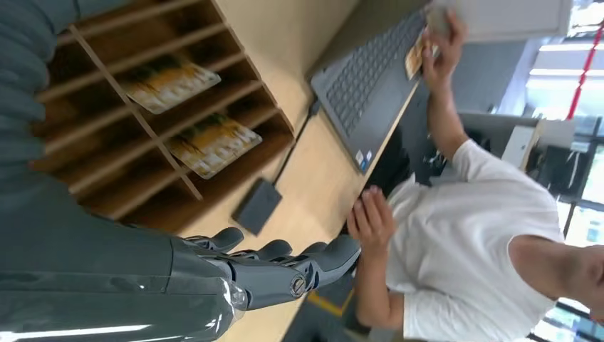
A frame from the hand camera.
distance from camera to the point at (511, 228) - 65.5 centimeters
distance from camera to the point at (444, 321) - 63.0 centimeters
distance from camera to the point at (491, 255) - 63.6 centimeters
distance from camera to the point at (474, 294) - 62.8 centimeters
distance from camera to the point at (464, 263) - 65.0 centimeters
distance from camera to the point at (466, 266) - 64.5 centimeters
